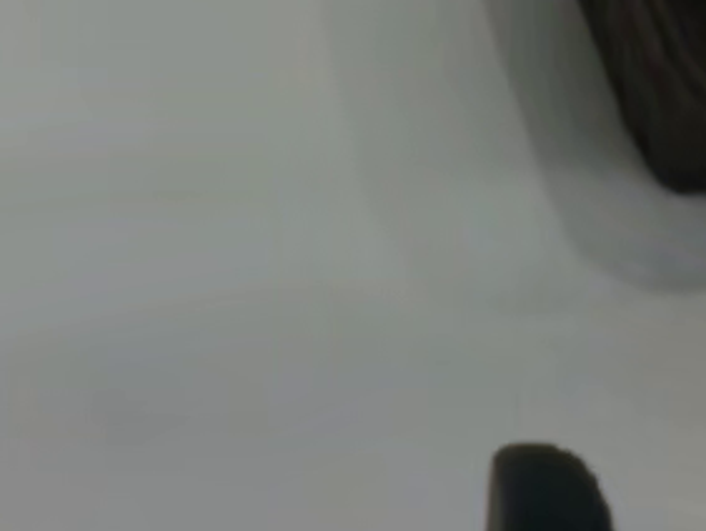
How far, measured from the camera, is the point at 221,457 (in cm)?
51.5

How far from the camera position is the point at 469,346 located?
0.543 meters

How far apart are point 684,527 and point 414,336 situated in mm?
110

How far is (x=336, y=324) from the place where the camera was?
1.781ft

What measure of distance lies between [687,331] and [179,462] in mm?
186

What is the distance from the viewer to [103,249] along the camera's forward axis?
550mm

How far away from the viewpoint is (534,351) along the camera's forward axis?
54.4cm

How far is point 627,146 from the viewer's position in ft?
1.931

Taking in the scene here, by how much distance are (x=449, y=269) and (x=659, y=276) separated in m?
0.076

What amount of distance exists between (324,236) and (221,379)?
2.69 inches

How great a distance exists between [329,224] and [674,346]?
0.427 ft

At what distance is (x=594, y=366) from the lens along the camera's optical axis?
0.543 metres

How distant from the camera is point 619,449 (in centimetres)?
52.9

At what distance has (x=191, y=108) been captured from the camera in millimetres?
581

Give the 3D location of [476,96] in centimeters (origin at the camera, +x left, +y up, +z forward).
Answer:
(-4.8, 6.6, 59.5)

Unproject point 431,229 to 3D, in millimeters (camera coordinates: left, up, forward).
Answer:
(-29, 13, 565)

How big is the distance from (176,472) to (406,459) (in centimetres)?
7.7

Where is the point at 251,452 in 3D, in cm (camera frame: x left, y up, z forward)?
(3.4, -6.3, 51.7)
